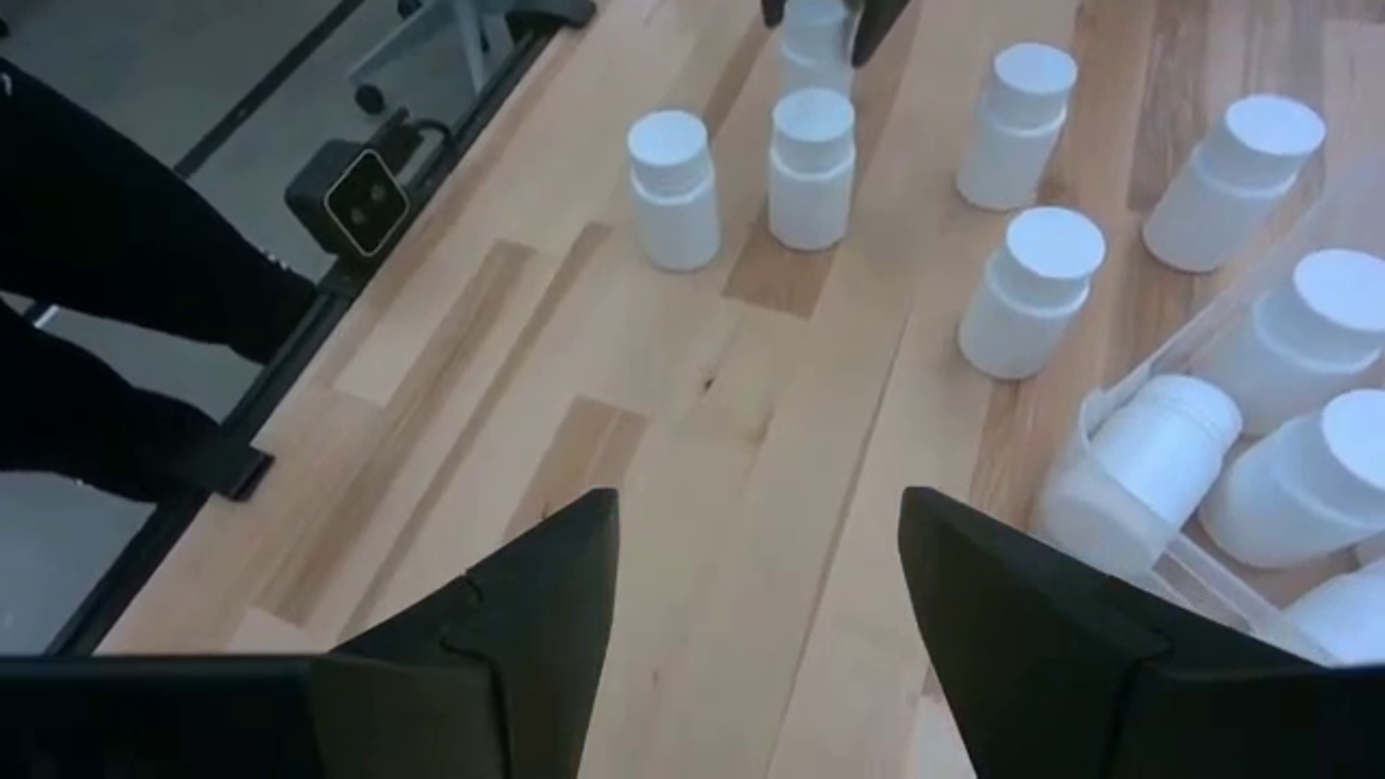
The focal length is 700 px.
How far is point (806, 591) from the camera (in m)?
0.275
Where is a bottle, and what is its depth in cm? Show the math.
Position in the image: (1238, 174)
Edges: (1193, 150), (1269, 211)
Size in the image = √((1269 − 1193)² + (211 − 150)²) = 97 px
True size ≈ 4.1 cm
Distance from the camera = focal length × true size ÷ size in the image = 700 × 4.1 ÷ 97 = 29.6 cm
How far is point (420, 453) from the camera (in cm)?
32.2
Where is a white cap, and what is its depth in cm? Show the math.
Position in the image: (665, 139)
Edges: (662, 110), (676, 194)
Size in the image = √((676 − 662)² + (194 − 110)²) = 85 px
True size ≈ 3.9 cm
Distance from the camera = focal length × true size ÷ size in the image = 700 × 3.9 ÷ 85 = 32.1 cm
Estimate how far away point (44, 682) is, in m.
0.035
